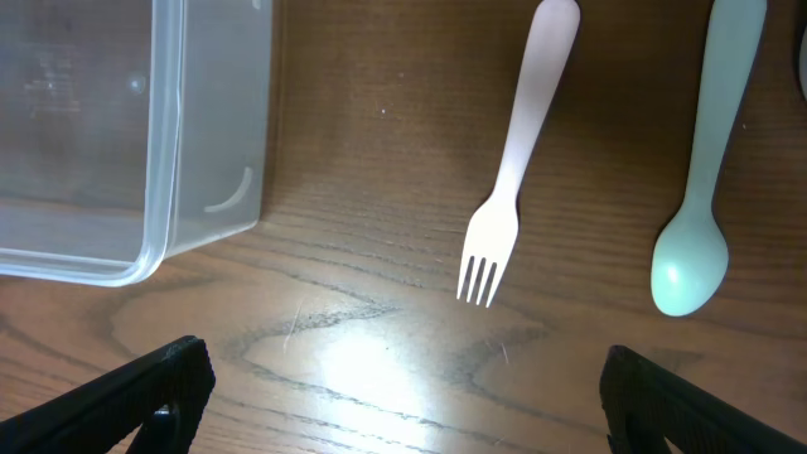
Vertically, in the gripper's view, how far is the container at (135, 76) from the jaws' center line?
Aligning the fingers with the container at (135, 76), as seen in the wrist camera, takes a vertical move of 0.052 meters up.
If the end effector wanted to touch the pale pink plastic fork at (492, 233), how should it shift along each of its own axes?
The hand-frame displacement from the fingertips to the pale pink plastic fork at (492, 233) is 0.049 meters right, 0.024 meters down and 0.125 meters forward.
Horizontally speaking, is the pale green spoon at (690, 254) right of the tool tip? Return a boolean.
true
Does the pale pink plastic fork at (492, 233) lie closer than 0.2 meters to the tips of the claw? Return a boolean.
true
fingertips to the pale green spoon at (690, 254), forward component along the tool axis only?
The axial distance from the jaws to the pale green spoon at (690, 254) is 0.104 meters.
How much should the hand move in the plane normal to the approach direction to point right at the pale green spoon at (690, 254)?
The alignment correction needed for the pale green spoon at (690, 254) in the tool frame is 0.141 meters right and 0.024 meters down.
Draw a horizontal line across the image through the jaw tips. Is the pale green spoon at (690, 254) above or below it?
The pale green spoon at (690, 254) appears above the jaw tips in the image.
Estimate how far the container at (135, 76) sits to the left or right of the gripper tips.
The lateral offset of the container at (135, 76) from the gripper fingertips is 0.158 meters left.
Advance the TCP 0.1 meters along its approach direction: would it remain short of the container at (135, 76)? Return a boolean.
true
